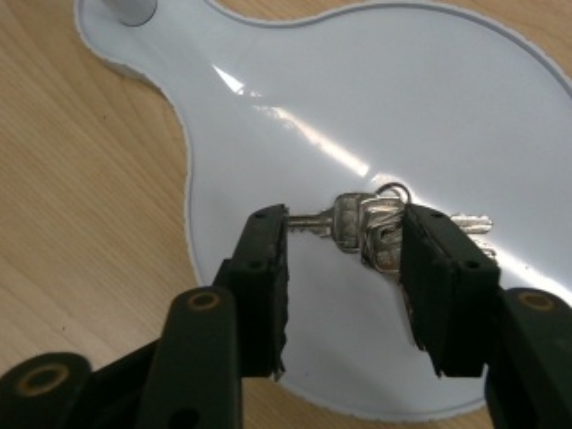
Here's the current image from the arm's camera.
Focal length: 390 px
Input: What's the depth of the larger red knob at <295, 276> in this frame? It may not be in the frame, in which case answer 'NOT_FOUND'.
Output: NOT_FOUND
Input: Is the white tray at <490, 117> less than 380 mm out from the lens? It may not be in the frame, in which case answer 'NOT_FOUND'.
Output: Yes.
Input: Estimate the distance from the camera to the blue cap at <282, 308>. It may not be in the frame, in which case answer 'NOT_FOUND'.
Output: NOT_FOUND
